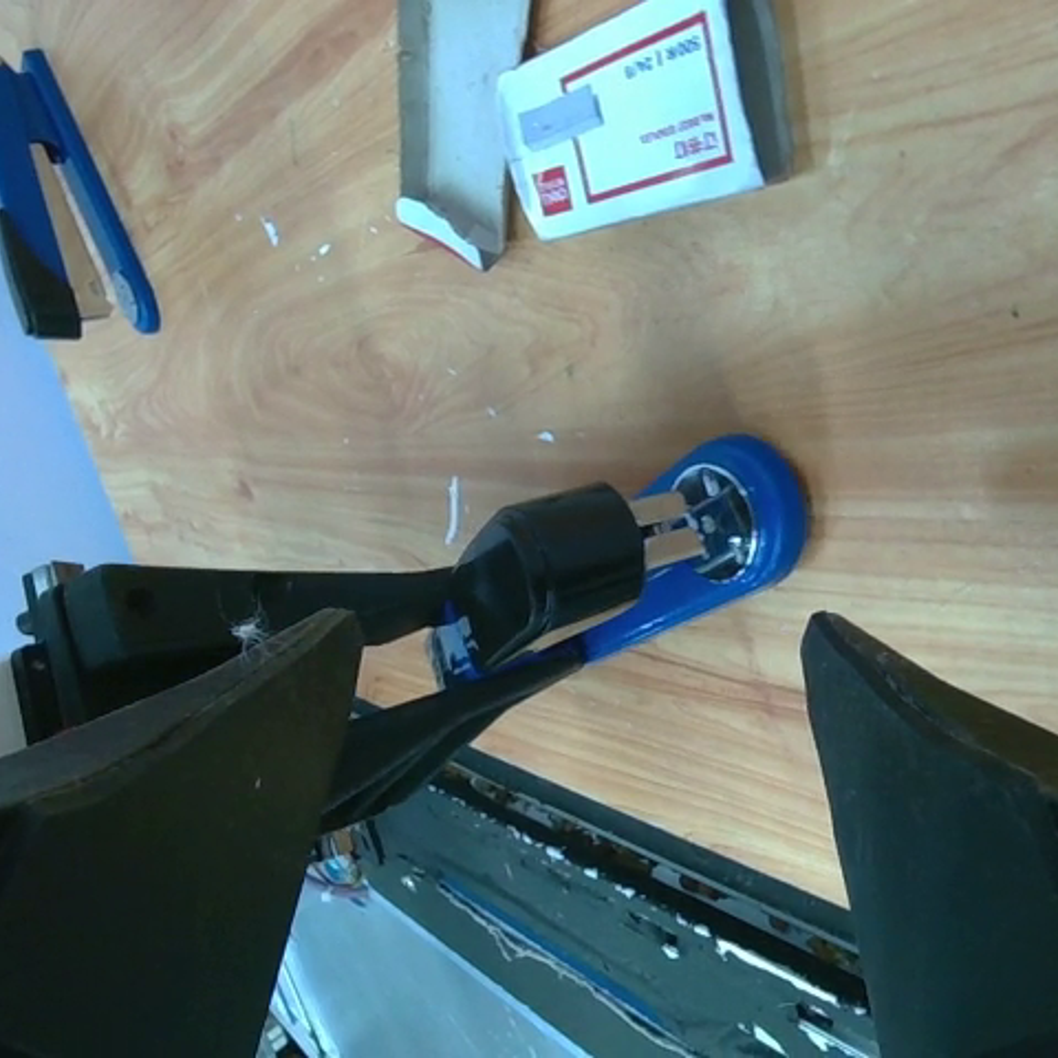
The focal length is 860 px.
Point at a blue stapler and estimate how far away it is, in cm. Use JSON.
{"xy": [31, 137], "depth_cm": 44.3}
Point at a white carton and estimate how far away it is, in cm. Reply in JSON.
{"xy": [649, 115], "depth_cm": 17.3}
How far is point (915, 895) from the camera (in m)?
0.097
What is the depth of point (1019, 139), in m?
0.138
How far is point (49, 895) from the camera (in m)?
0.069
